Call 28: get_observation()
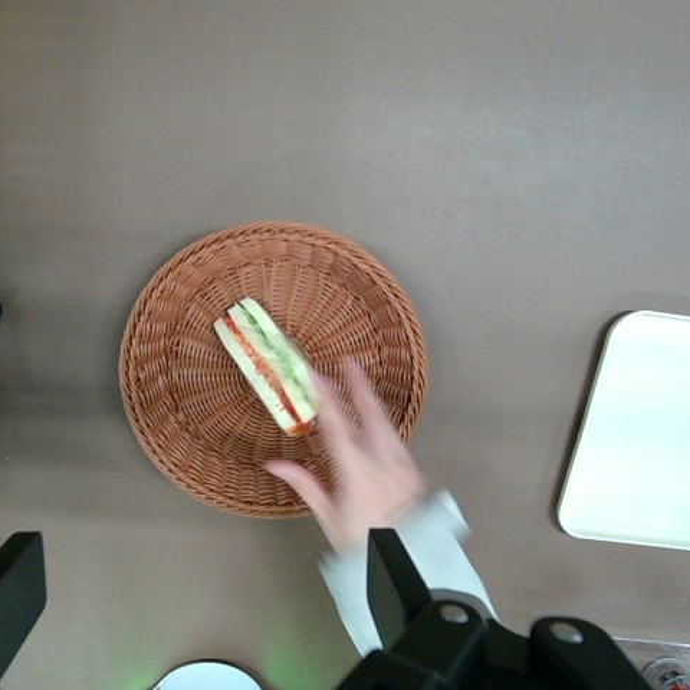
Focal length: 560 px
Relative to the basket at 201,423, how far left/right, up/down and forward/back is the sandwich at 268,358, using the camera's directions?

71 millimeters right, 70 millimeters up, 82 millimeters back

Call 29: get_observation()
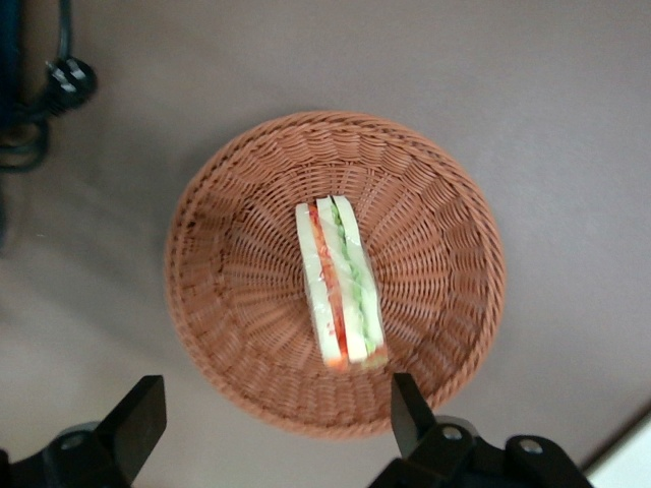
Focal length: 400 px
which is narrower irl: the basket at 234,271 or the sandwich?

The sandwich

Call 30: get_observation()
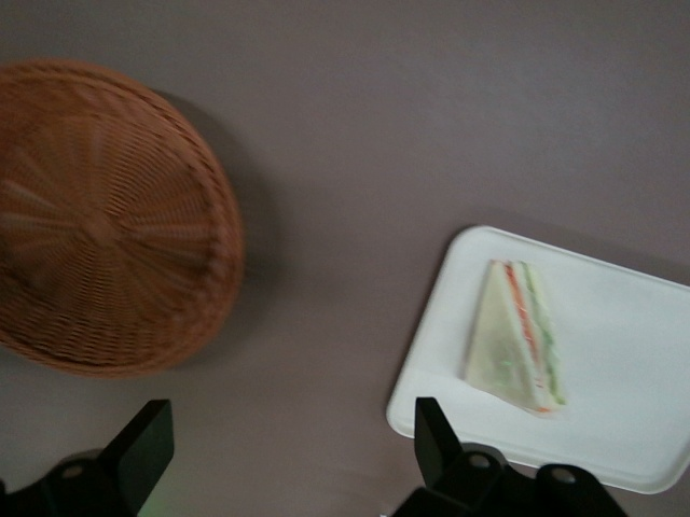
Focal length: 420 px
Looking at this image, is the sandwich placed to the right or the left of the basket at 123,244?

Right

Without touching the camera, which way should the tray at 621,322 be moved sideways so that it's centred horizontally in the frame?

Left

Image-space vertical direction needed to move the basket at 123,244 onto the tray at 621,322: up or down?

Down

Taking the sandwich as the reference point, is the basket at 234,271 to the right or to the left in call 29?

Left

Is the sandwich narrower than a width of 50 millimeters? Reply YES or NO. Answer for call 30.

NO

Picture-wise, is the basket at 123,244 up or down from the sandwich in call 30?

Up

